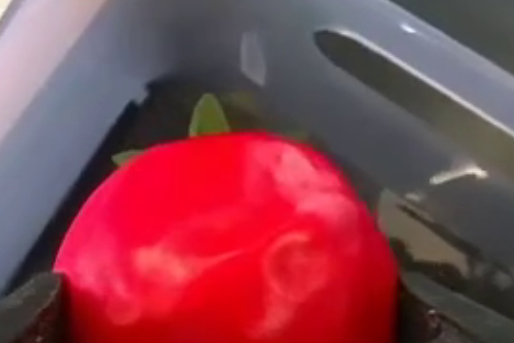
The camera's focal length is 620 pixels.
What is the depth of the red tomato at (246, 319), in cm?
9.7
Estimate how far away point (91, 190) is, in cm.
17.2
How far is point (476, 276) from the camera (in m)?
0.16
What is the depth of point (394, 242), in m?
0.16
